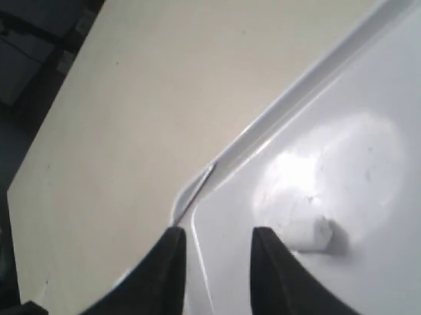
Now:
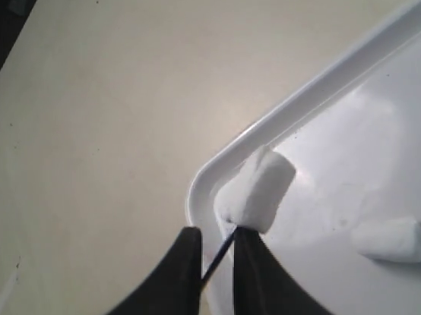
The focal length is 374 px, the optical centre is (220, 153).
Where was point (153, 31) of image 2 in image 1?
[156, 83]
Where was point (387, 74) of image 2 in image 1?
[310, 108]
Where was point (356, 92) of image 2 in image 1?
[289, 122]
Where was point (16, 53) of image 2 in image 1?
[56, 106]
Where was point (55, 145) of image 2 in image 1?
[80, 181]
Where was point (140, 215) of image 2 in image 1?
[139, 233]
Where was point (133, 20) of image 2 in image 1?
[142, 74]
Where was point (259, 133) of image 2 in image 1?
[223, 158]
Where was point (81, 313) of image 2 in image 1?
out of view
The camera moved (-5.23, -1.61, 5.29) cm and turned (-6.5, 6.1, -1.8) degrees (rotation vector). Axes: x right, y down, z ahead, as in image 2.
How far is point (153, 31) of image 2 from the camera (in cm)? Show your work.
In image 1: (156, 83)
Lens distortion: small
With the camera's turn undone = (156, 83) rotated by (6.5, -6.1, 1.8) degrees = (115, 33)
Shift in x = 115 - 153 = -38 px
Pixels from centre = 115 - 220 = -105 px
Depth = (focal length · move right - pixels from centre · move ahead) / shift = (374 · (-5.23) - (-105) · 5.29) / (-38) = (-1956.02 - (-555.45)) / (-38) = -1400.57 / (-38) = 36.9 cm
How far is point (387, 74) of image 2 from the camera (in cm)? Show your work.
In image 1: (310, 108)
Lens distortion: small
With the camera's turn undone = (310, 108) rotated by (6.5, -6.1, 1.8) degrees = (272, 68)
Shift in x = 272 - 387 = -115 px
Pixels from centre = 272 - 220 = 52 px
Depth = (focal length · move right - pixels from centre · move ahead) / shift = (374 · (-5.23) - 52 · 5.29) / (-115) = (-1956.02 - 275.08) / (-115) = -2231.1 / (-115) = 19.4 cm
